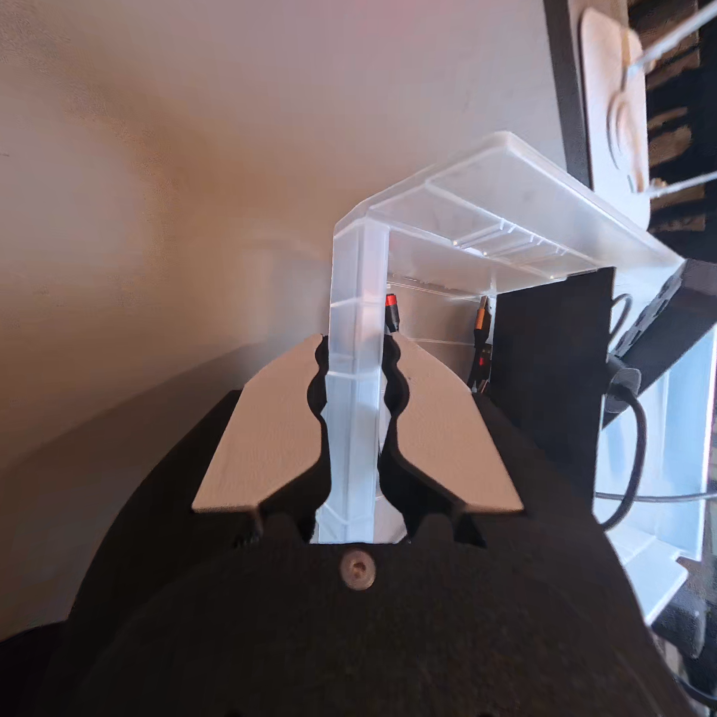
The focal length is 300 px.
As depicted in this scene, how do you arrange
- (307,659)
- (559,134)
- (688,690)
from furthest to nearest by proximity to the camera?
(688,690), (559,134), (307,659)

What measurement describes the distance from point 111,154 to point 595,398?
265mm

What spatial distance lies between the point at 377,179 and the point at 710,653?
372.4cm

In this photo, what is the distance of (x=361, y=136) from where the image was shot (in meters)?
0.18

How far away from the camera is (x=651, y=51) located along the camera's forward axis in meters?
0.32

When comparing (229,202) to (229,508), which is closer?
(229,508)

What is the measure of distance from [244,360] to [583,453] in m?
0.20

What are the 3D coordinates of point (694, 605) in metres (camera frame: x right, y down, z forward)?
(0.485, 0.357, 0.435)

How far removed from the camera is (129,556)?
55mm

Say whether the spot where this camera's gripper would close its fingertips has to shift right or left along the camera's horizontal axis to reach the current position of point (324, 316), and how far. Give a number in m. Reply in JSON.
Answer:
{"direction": "left", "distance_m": 0.019}

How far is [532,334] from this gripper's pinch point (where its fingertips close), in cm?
13.8

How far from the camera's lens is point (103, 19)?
0.383 feet

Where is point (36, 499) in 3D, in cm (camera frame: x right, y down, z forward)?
(-12.1, 5.3, 11.3)

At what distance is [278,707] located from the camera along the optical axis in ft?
0.12

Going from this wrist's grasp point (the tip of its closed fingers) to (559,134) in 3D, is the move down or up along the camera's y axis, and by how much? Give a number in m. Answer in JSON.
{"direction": "up", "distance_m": 0.208}

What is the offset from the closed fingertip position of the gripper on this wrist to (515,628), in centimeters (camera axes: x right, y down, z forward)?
(2.3, 4.7, -10.1)

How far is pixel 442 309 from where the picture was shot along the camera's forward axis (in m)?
0.21

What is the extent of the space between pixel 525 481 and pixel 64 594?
174 millimetres

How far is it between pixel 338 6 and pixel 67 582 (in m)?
0.31

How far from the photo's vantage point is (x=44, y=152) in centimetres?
11.0

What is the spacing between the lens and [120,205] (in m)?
0.12

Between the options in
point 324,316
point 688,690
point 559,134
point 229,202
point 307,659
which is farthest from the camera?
point 688,690

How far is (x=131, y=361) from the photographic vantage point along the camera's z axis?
12.6 cm

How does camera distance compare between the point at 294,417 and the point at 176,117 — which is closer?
the point at 294,417

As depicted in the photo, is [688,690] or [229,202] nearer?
[229,202]

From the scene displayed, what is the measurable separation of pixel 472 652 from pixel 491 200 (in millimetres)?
125

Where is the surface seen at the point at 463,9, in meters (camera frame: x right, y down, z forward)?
(0.076, -0.251, 0.216)
